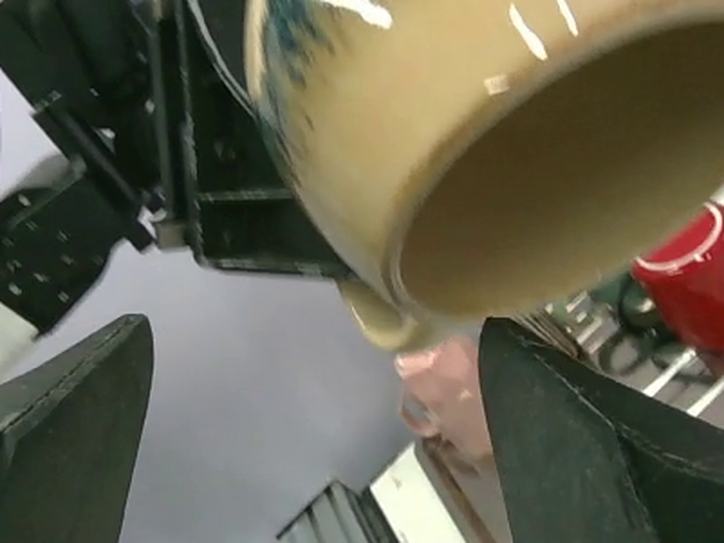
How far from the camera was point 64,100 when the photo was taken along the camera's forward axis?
298 millimetres

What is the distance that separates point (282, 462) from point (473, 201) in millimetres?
657

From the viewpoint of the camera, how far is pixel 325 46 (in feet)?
0.392

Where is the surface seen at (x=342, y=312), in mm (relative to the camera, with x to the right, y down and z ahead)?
(-21, 43, 743)

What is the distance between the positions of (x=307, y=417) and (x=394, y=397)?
9.7 centimetres

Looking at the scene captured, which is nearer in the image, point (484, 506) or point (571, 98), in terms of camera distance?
point (571, 98)

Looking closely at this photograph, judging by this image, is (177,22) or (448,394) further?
(448,394)

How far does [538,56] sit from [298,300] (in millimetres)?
633

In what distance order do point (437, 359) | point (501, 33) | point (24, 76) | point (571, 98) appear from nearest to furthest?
point (501, 33), point (571, 98), point (24, 76), point (437, 359)

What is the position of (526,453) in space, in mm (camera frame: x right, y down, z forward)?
(27, 30, 122)

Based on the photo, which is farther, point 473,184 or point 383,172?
point 473,184

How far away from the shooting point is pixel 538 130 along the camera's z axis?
16.1 centimetres

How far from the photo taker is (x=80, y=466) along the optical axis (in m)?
0.106

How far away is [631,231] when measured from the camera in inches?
6.57

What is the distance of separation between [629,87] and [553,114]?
0.65 inches

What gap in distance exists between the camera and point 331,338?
74.7 cm

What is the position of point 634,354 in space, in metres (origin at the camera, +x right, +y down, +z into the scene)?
(0.232, 0.070, 0.617)

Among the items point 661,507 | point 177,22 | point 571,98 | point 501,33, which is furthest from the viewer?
point 177,22

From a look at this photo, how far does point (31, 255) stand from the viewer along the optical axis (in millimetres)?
308

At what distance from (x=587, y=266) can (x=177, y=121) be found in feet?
0.490

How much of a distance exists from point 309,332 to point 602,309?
0.288 metres

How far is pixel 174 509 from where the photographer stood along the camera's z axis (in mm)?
750

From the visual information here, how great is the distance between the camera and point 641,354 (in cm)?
61.1
